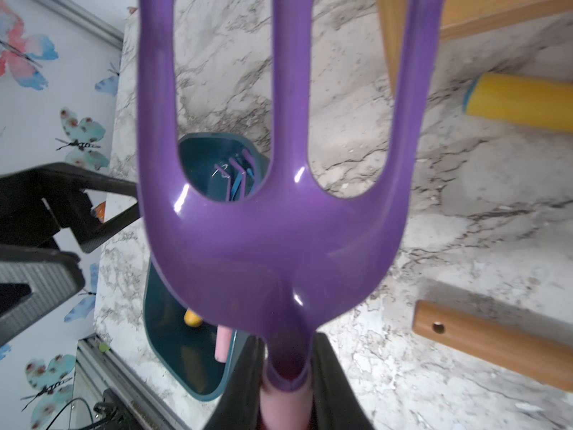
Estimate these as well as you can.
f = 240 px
Prompt: the depth at the point at (463, 397)? I need it in metres. Roughly is fine.
Response: 0.17 m

Prompt: If I'm looking through this camera, how far away is the point at (116, 89)? I need it in metres. Roughly is fine.
Response: 0.63 m

Prompt: Checking: how far is the point at (540, 361) from my camera right now? I need it in metres. Roughly is fine.
Response: 0.14 m

Prompt: Which is nearer to us in this shot, the point at (21, 230) or the point at (405, 357)?
Response: The point at (21, 230)

Prompt: The point at (455, 342) vs the point at (102, 44), which is nearer the lens?
Response: The point at (455, 342)

Prompt: Give the 3D distance separating the point at (21, 230) and the point at (540, 361). I need it in metres. Roughly is fine.
Response: 0.30 m

